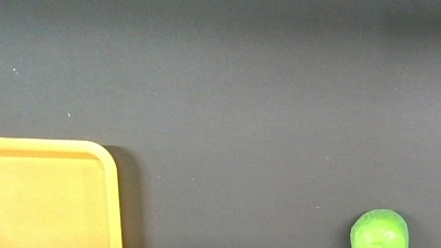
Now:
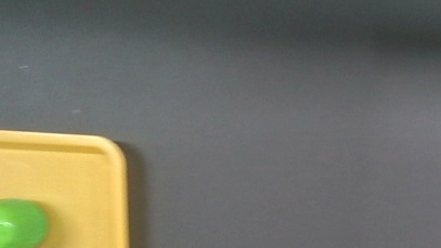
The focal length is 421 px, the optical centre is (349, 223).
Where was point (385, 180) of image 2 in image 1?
[397, 181]
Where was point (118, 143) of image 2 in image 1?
[111, 148]
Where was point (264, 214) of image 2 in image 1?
[267, 221]
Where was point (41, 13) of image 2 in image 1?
[27, 11]
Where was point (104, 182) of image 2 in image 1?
[99, 189]
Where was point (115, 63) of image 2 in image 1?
[105, 62]
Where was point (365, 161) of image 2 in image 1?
[376, 161]
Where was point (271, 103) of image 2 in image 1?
[271, 100]
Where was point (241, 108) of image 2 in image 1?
[239, 107]
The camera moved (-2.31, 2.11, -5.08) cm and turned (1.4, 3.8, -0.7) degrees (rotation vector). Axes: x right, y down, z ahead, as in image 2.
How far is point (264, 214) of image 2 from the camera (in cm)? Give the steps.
Same point in image 1: (267, 221)
Lens distortion: small
Corrected for the turn = (267, 221) rotated by (-1.4, -3.8, 0.7) degrees = (238, 230)
Shift in x = 238 - 264 = -26 px
Pixels from centre = 238 - 349 = -111 px
Depth = (focal length * move right - pixels from centre * move ahead) / shift = (421 * (-2.31) - (-111) * (-5.08)) / (-26) = (-972.51 - 563.88) / (-26) = -1536.39 / (-26) = 59.1 cm
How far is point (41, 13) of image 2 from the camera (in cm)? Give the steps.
Same point in image 1: (27, 11)
Lens distortion: small
Corrected for the turn = (27, 11) rotated by (-1.4, -3.8, 0.7) degrees = (-12, 8)
Shift in x = -12 - 41 = -53 px
Pixels from centre = -12 - 349 = -361 px
Depth = (focal length * move right - pixels from centre * move ahead) / shift = (421 * (-2.31) - (-361) * (-5.08)) / (-53) = (-972.51 - 1833.88) / (-53) = -2806.39 / (-53) = 53.0 cm
